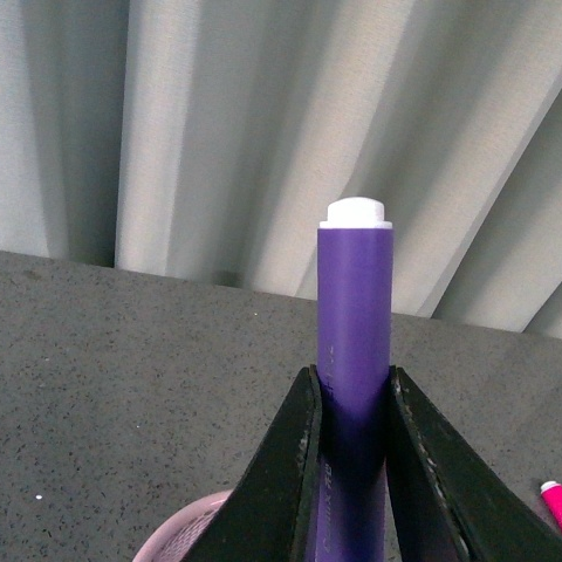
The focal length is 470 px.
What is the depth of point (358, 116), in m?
0.355
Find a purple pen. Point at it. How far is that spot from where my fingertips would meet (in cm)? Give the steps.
Where the fingertips would meet: at (346, 386), depth ≈ 10.2 cm
Purple pen: at (356, 239), depth ≈ 8.6 cm
Ahead = object depth − fingertip depth = 8.6 − 10.2 = -1.6 cm
Right of the fingertips ≈ 0.0 cm
Down from the fingertips ≈ -3.0 cm
Straight-line distance = √(ahead² + right² + down²) = √((-1.6)² + 0.0² + (-3.0)²) = 3.4 cm
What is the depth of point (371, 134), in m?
0.366
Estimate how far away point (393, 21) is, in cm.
31.4
